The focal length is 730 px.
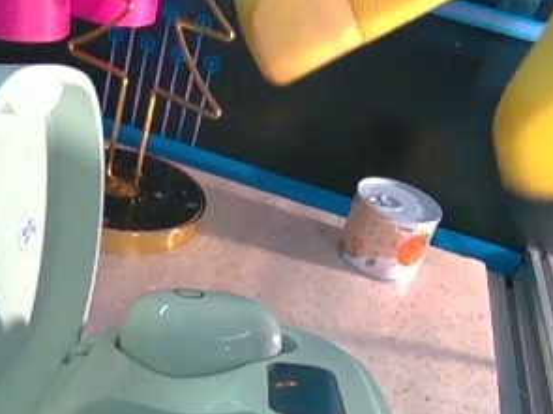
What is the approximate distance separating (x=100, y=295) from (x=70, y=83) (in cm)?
45.6

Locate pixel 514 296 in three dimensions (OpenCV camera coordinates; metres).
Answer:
(0.225, 0.086, 0.723)

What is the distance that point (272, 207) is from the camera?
2.348 ft

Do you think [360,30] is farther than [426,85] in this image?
No

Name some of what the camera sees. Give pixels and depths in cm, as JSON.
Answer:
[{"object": "small can", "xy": [388, 225], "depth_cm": 62.1}, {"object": "pale green earbud", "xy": [197, 328], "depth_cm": 9.1}]

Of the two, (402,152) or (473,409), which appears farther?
(402,152)

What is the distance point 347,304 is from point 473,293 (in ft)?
0.447

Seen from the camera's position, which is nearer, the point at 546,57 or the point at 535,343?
the point at 546,57

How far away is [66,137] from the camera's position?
0.320 feet

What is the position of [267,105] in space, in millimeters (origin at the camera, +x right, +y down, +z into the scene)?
(-11, -106, 768)

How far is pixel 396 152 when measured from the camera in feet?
2.504

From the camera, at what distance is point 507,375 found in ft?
1.970

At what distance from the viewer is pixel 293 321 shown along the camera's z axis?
1.839ft

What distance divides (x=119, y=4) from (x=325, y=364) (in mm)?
551

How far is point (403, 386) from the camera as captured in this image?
1.730ft

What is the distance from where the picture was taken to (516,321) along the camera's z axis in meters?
0.682

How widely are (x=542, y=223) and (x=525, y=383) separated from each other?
22.0 cm

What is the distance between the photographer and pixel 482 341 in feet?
1.984
